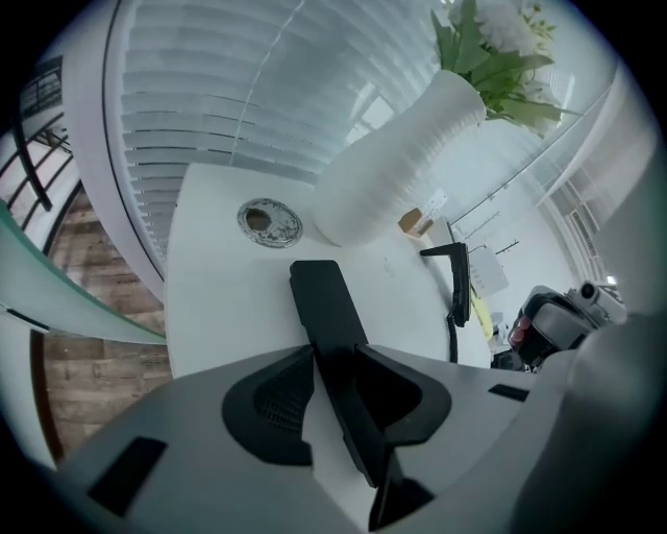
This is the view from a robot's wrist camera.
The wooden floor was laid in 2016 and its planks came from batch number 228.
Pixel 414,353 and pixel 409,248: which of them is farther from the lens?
Pixel 409,248.

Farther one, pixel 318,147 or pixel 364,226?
Pixel 318,147.

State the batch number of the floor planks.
Batch number 228

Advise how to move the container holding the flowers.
Grip it gently around its body and keep it upright so it doesn't tip or spill.

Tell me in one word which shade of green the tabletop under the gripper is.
White

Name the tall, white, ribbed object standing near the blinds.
A vase

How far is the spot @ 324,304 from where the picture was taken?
~11.8 cm.

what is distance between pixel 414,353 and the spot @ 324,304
~15.4 cm.

